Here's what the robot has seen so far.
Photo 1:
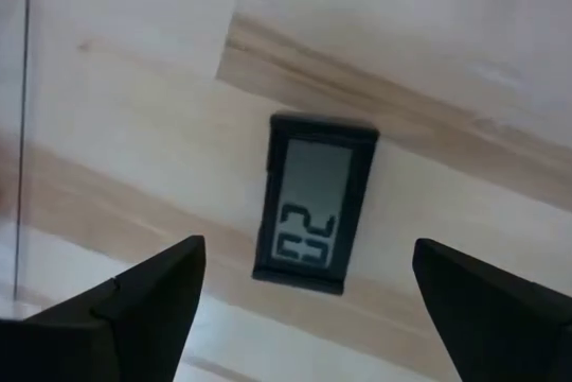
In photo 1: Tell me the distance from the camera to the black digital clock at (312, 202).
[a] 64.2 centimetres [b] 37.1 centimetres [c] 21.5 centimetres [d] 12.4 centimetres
[d] 12.4 centimetres
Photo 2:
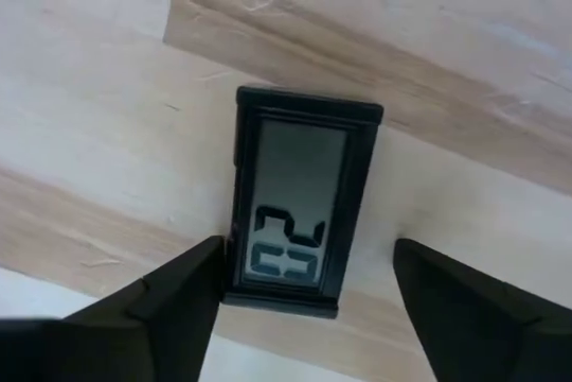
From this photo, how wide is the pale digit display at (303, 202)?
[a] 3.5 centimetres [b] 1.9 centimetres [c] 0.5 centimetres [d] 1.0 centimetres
[a] 3.5 centimetres
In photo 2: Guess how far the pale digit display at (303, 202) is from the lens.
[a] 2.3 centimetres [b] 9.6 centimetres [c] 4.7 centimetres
[b] 9.6 centimetres
